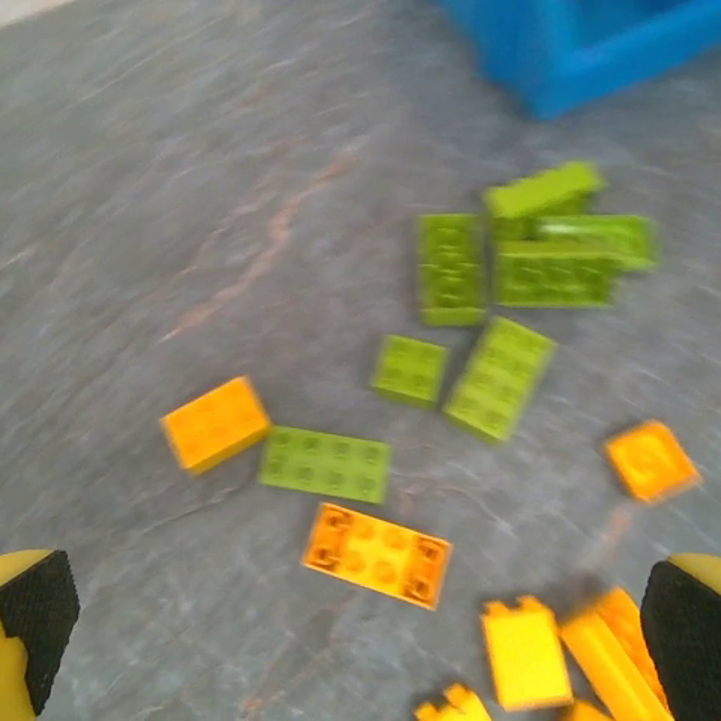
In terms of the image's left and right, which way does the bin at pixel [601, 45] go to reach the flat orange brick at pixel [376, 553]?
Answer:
left
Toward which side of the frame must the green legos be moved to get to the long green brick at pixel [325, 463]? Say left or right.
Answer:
left
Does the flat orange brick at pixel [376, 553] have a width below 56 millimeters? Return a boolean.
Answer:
True
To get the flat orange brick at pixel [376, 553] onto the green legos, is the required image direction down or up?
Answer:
up
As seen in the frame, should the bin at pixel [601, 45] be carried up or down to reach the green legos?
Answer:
down
